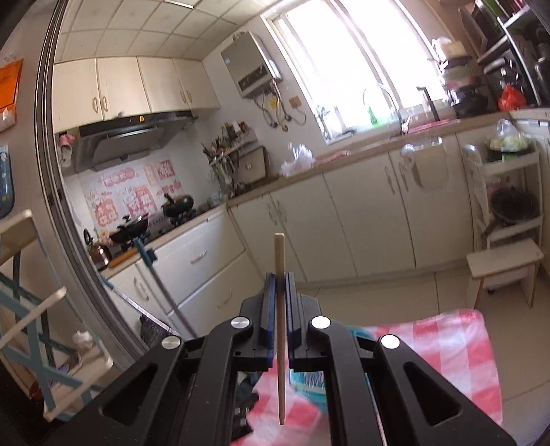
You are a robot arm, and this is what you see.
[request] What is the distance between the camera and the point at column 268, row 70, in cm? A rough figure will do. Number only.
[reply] 138
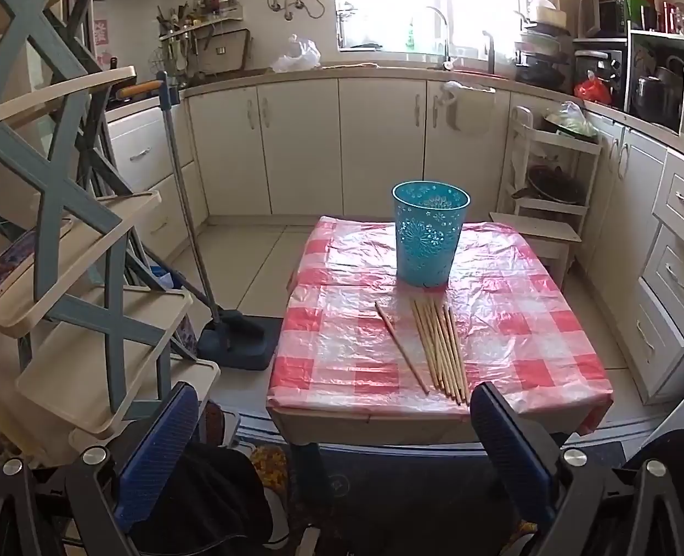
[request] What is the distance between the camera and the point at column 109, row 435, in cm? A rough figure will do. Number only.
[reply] 28
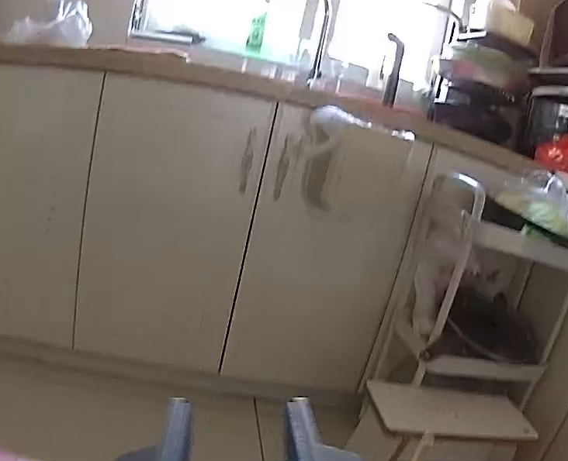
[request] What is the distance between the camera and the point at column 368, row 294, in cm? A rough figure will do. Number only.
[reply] 114
